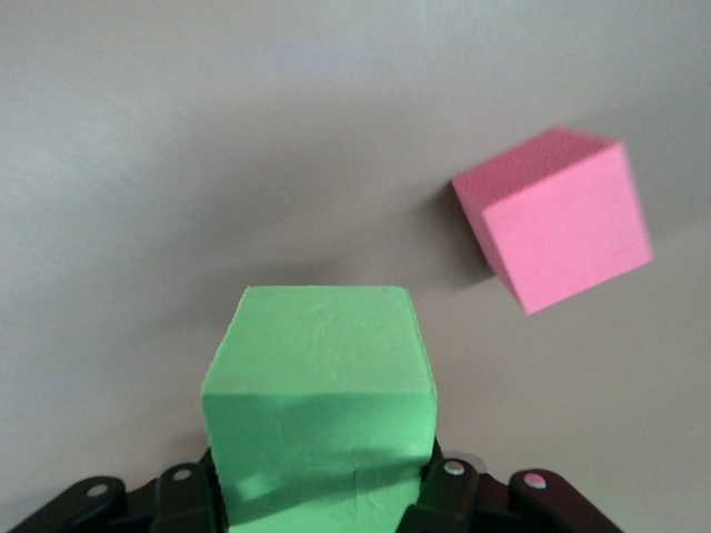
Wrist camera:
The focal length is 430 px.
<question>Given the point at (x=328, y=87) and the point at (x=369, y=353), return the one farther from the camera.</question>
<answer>the point at (x=328, y=87)</answer>
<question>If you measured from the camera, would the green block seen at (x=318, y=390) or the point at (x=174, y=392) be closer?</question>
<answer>the green block seen at (x=318, y=390)</answer>
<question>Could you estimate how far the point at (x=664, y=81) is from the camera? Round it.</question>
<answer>21 centimeters</answer>
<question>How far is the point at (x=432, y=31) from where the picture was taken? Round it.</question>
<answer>20 centimeters</answer>
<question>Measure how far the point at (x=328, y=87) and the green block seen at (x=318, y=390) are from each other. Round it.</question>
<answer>16 centimeters</answer>
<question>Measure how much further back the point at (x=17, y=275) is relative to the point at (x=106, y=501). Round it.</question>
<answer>15 centimeters</answer>
